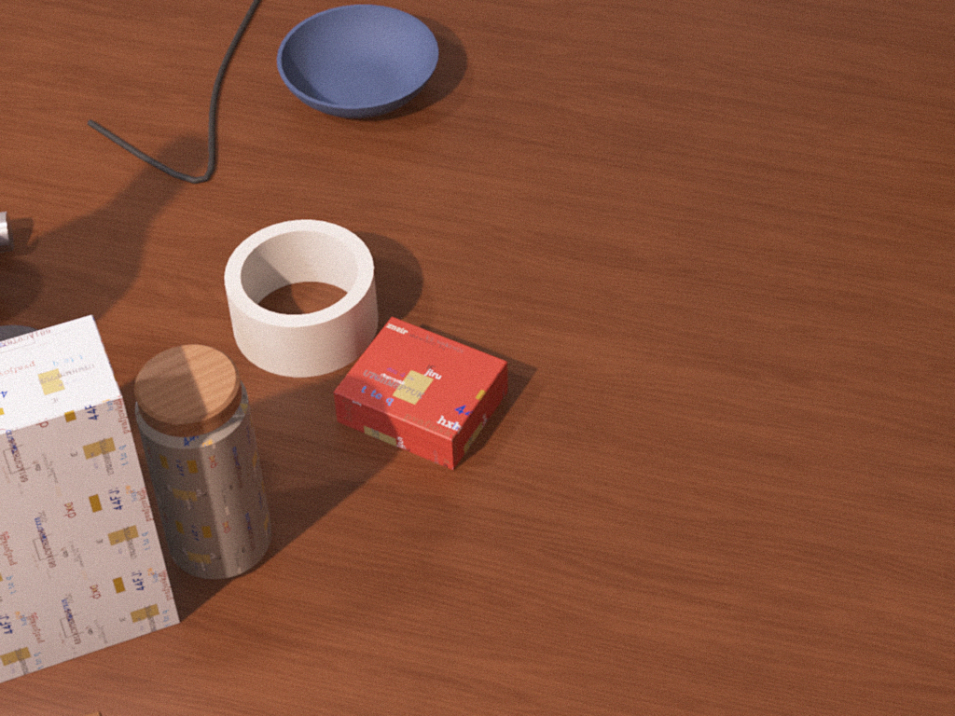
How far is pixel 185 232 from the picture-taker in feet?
4.35

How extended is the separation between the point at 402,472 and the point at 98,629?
211 millimetres

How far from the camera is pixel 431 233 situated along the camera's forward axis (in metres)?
1.32

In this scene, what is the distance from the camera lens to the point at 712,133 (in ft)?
4.52

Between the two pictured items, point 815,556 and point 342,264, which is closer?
point 815,556

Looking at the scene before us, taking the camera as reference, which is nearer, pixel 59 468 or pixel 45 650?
pixel 59 468

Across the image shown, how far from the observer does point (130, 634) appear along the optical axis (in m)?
1.10

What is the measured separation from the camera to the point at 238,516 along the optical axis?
3.572 ft

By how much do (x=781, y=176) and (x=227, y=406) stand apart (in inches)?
19.57

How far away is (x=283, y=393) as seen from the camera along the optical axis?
122.5 cm

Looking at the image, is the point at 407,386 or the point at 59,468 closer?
the point at 59,468

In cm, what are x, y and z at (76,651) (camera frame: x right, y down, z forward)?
(-22.9, 16.7, 109.2)

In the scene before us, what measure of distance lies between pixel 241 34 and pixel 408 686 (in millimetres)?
596

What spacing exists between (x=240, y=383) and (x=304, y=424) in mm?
171

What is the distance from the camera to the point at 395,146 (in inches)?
54.27

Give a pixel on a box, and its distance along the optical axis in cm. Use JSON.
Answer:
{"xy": [422, 392], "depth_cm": 118.3}

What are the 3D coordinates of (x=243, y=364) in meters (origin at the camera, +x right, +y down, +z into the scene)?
(-0.152, 0.005, 1.243)

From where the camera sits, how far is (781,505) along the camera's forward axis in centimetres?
115.6
